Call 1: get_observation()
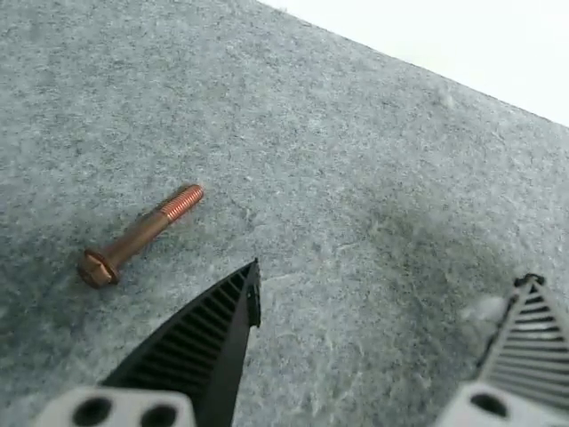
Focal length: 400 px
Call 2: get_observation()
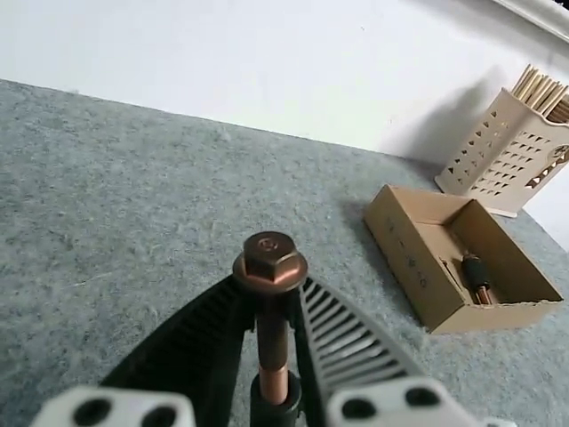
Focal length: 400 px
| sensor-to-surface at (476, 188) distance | 0.585 m |
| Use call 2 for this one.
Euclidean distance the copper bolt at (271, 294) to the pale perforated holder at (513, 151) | 0.551 m |
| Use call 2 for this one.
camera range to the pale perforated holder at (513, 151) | 0.551 m |
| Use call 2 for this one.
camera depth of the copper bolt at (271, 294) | 0.112 m |
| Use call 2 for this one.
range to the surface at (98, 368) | 0.230 m |
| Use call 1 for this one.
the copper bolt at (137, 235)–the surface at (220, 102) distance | 0.116 m |
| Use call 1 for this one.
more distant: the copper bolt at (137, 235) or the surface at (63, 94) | the surface at (63, 94) |
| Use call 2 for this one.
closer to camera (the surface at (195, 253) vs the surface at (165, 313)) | the surface at (165, 313) |
